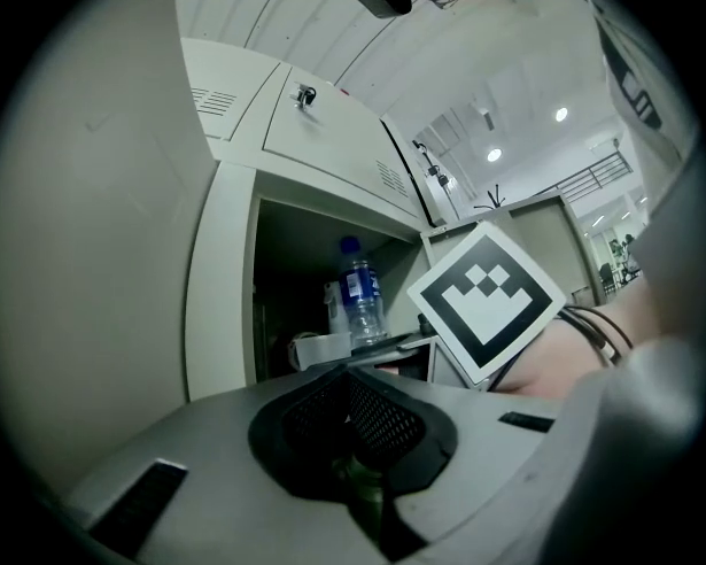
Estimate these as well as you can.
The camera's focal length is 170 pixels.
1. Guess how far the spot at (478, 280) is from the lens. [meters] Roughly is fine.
Close to 0.08 meters.
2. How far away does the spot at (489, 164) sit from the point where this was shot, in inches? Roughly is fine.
The depth is 153 inches.
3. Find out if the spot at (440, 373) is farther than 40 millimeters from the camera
yes
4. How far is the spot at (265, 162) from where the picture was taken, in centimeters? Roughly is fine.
It's 12 centimeters away.
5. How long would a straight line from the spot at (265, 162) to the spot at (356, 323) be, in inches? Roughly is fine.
Best guess: 9 inches.
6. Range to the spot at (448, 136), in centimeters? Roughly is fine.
It's 315 centimeters away.
